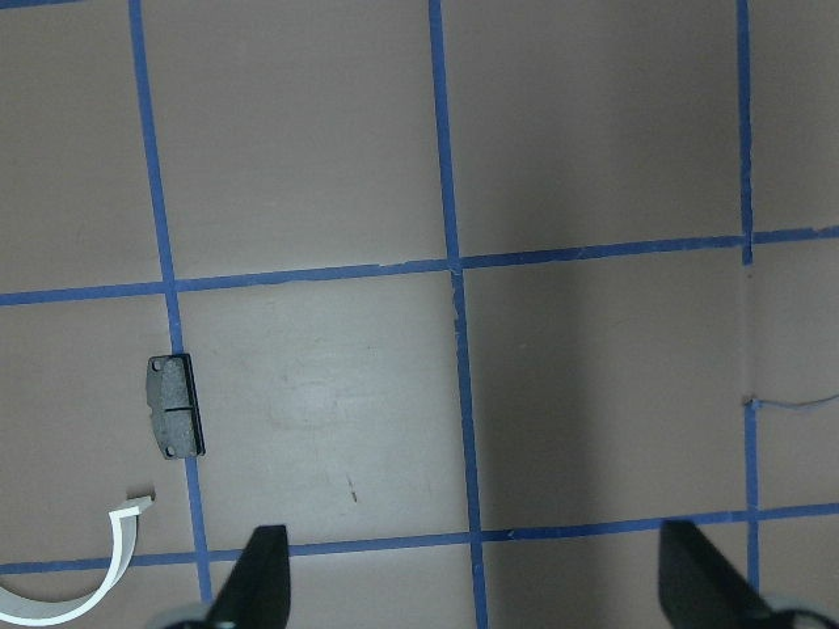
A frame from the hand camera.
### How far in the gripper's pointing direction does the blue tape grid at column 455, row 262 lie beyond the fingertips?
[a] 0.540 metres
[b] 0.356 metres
b

